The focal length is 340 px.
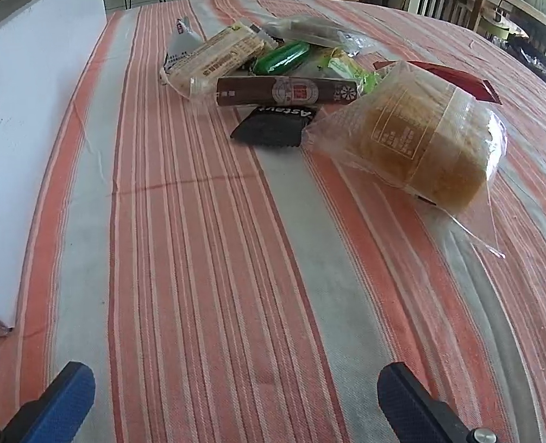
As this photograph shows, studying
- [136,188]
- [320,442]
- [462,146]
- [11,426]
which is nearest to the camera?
[11,426]

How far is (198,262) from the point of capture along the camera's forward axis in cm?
14.0

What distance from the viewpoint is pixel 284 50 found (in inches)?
9.77

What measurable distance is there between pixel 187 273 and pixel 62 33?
25.5 centimetres

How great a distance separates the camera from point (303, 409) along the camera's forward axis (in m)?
0.103

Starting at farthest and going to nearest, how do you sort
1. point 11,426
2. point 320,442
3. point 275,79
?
point 275,79 > point 320,442 > point 11,426

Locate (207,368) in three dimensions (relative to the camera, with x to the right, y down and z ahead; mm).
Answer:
(-23, 53, 109)

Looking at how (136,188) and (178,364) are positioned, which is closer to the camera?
(178,364)

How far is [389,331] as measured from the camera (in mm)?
126

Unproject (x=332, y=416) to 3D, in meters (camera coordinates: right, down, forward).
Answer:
(0.023, 0.067, 0.101)

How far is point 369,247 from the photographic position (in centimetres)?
15.4

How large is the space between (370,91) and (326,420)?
6.02 inches

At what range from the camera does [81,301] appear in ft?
0.396

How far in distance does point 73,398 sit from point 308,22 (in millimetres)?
351

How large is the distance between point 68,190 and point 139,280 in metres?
0.081

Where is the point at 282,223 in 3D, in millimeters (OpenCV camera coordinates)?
(4, 1, 157)

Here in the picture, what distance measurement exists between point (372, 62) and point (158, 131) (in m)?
0.237

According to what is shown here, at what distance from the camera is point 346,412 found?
103 millimetres

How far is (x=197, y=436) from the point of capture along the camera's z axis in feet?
0.303

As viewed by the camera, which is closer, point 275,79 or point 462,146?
point 462,146

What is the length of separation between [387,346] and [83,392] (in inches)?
4.47

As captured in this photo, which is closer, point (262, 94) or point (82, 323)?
point (82, 323)

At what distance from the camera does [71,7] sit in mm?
238
